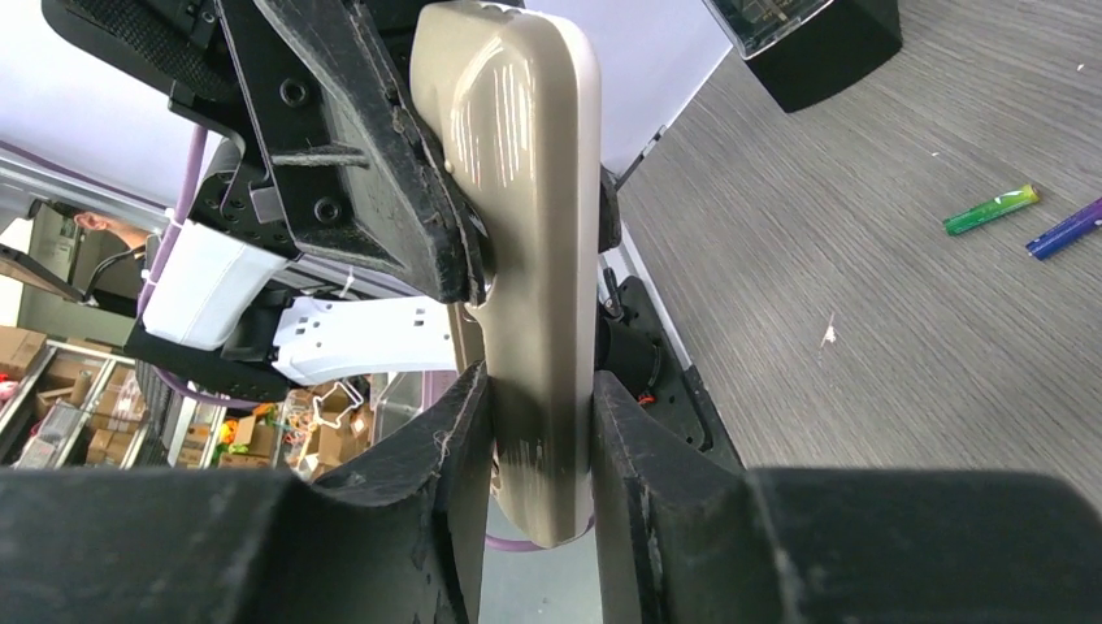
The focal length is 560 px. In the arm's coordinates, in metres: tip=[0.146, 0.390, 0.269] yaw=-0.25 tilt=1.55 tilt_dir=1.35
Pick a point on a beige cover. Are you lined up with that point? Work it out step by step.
Beige cover: pixel (503, 61)
Spot straight below the gripper: (542, 377)
Offset right in the image ≈ 0.065 m, after correcting for the viewing angle (in raw pixels, the point is left of the landing spot)
Offset up in the image ≈ 0.004 m
Image right, in the arm's axes = (cos(yaw), sin(yaw)) = (cos(-0.25), sin(-0.25)) = (0.969, -0.247)
Image up, in the arm's axes = (-sin(yaw), cos(yaw)) = (0.247, 0.969)
Move = offset right * image right + offset up * image up = 0.065 * (0.969, -0.247) + 0.004 * (0.247, 0.969) = (0.064, -0.012) m
New position = tip + move = (0.146, 0.390) + (0.064, -0.012) = (0.210, 0.378) m
Length of the move = sqrt(0.064^2 + (-0.012)^2) = 0.065 m
Lined up (within 0.02 m)? 0.065 >= 0.02, so no
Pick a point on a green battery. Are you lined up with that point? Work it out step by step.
Green battery: pixel (1023, 195)
Spot straight below the gripper: (542, 377)
Offset right in the image ≈ 0.096 m
Offset up in the image ≈ 0.148 m
Image right, in the arm's axes = (cos(yaw), sin(yaw)) = (cos(-0.25), sin(-0.25)) = (0.969, -0.247)
Image up, in the arm's axes = (-sin(yaw), cos(yaw)) = (0.247, 0.969)
Move = offset right * image right + offset up * image up = 0.096 * (0.969, -0.247) + 0.148 * (0.247, 0.969) = (0.130, 0.120) m
New position = tip + move = (0.146, 0.390) + (0.130, 0.120) = (0.276, 0.510) m
Length of the move = sqrt(0.130^2 + 0.120^2) = 0.177 m
Lined up (within 0.02 m)? 0.177 >= 0.02, so no
